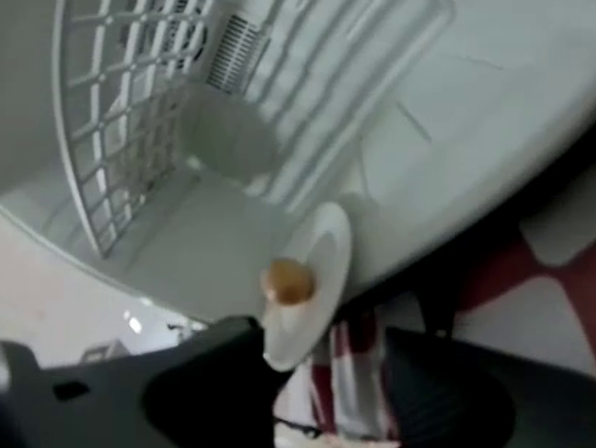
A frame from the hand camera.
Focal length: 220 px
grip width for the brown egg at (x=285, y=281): 4 centimeters
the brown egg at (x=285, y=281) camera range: 16 centimeters
